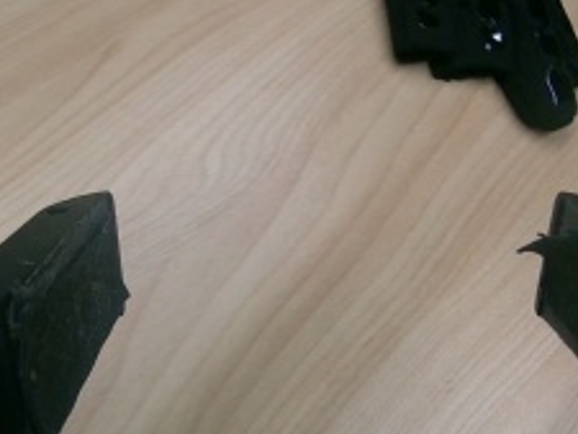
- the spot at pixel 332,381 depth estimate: 19.8 centimetres.
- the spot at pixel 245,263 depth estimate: 21.4 centimetres.
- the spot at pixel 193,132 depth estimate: 23.9 centimetres.
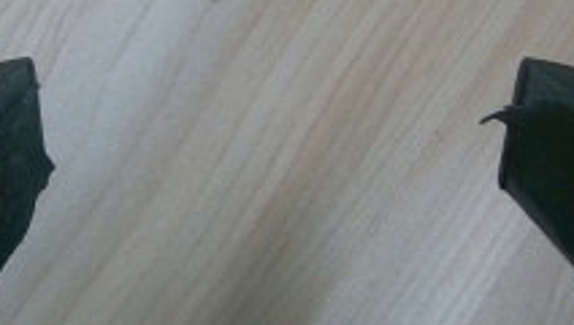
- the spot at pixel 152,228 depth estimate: 14.4 centimetres.
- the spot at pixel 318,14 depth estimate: 17.4 centimetres.
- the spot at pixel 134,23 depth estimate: 16.2 centimetres.
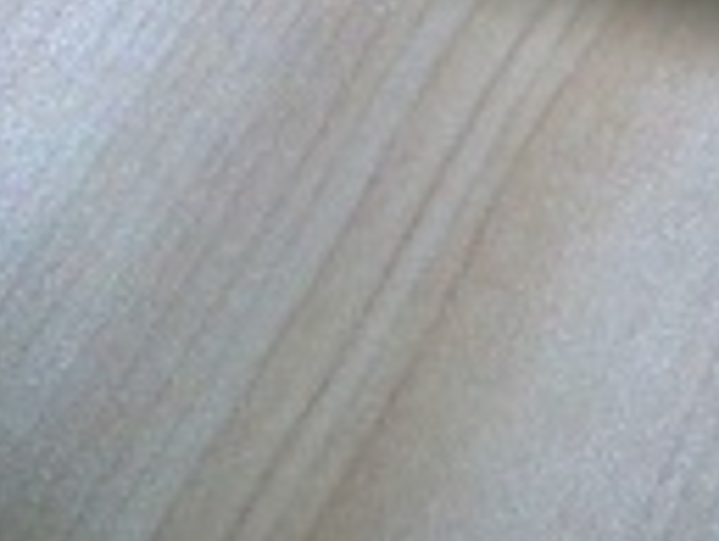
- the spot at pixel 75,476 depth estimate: 9.3 centimetres.
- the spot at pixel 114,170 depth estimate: 10.0 centimetres.
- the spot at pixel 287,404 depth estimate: 9.6 centimetres.
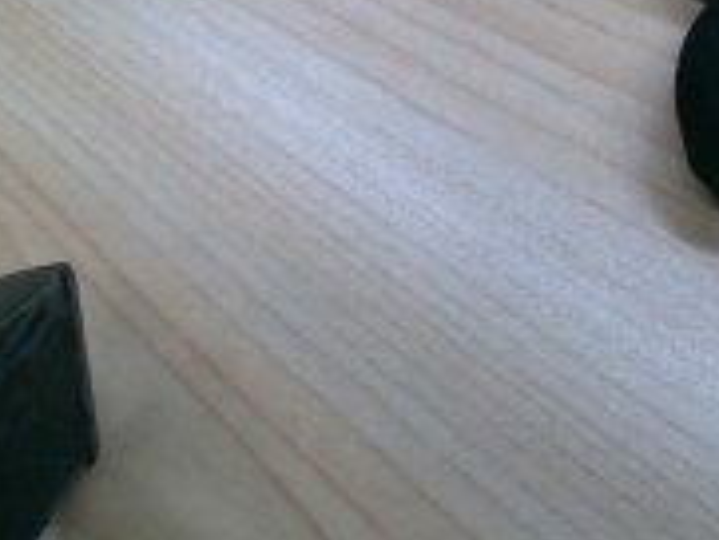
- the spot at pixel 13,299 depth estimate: 7.4 centimetres.
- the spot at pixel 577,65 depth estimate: 11.6 centimetres.
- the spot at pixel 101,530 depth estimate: 9.6 centimetres.
